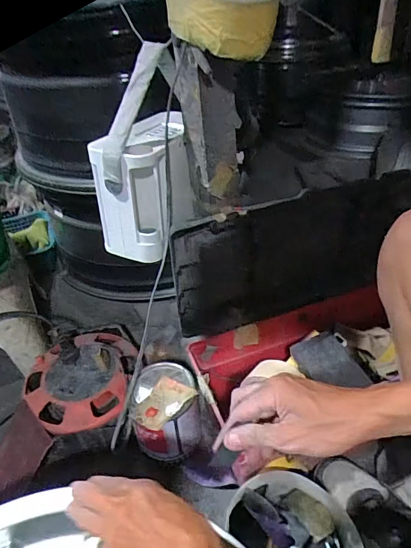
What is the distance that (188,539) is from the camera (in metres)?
0.305

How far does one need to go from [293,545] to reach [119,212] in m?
0.489

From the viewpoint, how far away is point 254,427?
380mm

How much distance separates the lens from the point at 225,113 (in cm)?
50.2

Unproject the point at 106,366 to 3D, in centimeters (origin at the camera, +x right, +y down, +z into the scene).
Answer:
(-16.0, 15.1, 66.1)

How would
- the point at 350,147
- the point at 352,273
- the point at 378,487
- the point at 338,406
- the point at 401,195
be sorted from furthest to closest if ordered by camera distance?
the point at 350,147, the point at 352,273, the point at 401,195, the point at 378,487, the point at 338,406

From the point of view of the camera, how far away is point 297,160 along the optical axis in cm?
117.6

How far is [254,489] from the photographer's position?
21.13 inches

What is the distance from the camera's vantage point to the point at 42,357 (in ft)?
2.327

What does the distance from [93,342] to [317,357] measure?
387 millimetres

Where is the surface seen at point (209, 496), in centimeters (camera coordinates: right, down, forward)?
(0.6, 32.8, 60.0)

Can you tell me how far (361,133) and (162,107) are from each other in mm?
711

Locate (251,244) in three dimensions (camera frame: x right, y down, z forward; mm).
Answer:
(66, -43, 591)

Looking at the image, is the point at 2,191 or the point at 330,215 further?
the point at 2,191

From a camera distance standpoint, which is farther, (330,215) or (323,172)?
(323,172)

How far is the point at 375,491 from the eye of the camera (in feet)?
1.832

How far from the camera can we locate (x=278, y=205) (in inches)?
21.85

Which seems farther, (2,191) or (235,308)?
(2,191)

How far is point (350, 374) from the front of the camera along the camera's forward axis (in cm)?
61.1

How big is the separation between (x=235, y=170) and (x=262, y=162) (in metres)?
0.667

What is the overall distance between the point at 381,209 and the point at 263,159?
60.5 centimetres

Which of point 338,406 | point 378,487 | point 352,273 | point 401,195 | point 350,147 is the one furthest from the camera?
point 350,147

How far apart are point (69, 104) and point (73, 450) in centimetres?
57.6
